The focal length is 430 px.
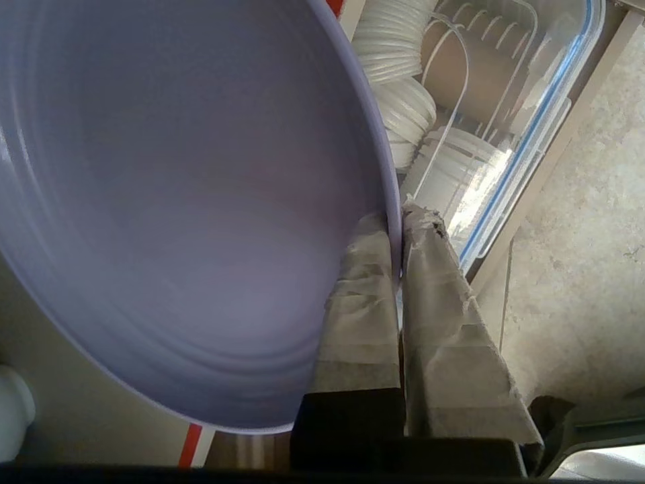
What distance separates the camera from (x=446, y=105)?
0.360 m

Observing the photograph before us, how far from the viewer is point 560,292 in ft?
1.995

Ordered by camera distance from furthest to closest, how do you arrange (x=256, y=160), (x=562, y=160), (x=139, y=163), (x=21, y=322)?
(x=562, y=160) > (x=21, y=322) > (x=139, y=163) > (x=256, y=160)

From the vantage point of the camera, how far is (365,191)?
149mm

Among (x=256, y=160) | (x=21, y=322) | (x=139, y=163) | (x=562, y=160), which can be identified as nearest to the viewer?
(x=256, y=160)

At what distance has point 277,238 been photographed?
0.610 ft

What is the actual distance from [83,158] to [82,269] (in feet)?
0.171

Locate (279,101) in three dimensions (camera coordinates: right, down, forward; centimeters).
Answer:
(-1.5, -5.0, 15.6)

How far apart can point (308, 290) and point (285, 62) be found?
90 millimetres

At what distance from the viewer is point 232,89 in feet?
0.543

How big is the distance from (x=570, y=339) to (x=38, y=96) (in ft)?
2.239

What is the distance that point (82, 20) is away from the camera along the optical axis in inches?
7.03

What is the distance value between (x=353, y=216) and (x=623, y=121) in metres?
0.546

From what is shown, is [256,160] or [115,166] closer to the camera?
[256,160]

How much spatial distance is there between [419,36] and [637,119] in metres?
0.345

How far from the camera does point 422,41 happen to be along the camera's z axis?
379mm

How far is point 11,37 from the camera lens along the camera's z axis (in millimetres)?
182

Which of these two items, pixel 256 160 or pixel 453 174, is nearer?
pixel 256 160

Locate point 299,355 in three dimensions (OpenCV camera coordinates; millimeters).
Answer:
(-9, 48, 184)

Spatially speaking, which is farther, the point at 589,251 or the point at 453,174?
the point at 589,251

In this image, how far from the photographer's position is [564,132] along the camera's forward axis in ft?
1.525

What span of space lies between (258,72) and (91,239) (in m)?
0.123

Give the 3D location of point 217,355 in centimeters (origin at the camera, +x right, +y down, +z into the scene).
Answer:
(-4.8, 5.3, 20.5)
